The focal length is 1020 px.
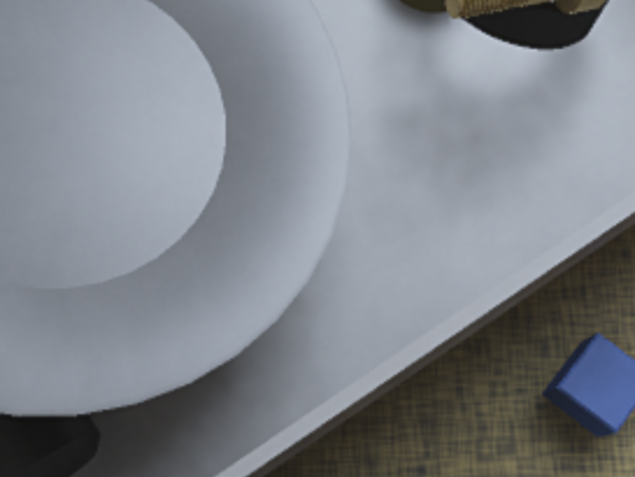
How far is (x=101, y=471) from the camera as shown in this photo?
1.693 feet

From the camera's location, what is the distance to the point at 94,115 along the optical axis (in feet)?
1.508

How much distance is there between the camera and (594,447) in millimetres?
525

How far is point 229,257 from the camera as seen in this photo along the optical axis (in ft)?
1.460

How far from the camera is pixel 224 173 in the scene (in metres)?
0.463

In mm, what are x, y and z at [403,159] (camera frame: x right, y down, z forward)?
(47, -43, 558)

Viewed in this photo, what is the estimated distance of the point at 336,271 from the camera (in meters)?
0.543

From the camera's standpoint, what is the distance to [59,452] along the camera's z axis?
458mm

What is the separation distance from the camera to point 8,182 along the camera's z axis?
0.441 metres

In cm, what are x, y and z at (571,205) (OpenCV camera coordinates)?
(13.5, -1.7, 55.3)

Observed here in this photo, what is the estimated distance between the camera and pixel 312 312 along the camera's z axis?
0.537 metres
